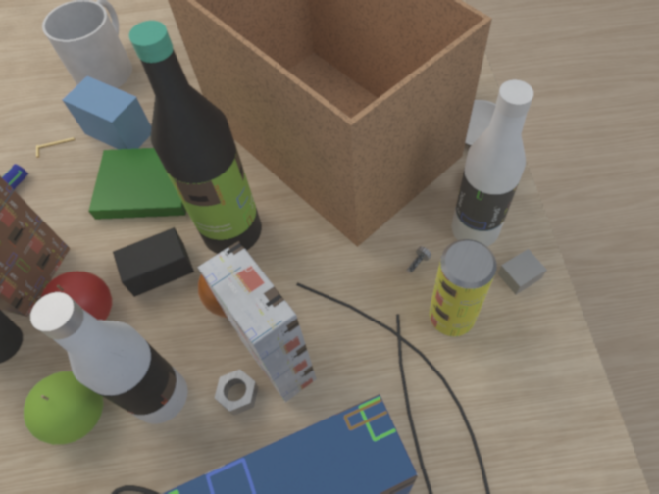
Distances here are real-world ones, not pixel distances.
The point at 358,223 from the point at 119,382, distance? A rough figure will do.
roughly 303 millimetres

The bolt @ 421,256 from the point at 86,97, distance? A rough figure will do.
roughly 487 millimetres

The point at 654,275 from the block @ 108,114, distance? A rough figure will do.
roughly 1416 millimetres

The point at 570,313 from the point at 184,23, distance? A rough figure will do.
roughly 553 millimetres

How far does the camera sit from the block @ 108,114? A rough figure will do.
roughly 732 millimetres

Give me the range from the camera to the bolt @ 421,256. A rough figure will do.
roughly 657 millimetres

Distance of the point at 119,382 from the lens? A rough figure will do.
roughly 478 millimetres

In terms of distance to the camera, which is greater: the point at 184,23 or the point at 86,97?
the point at 86,97

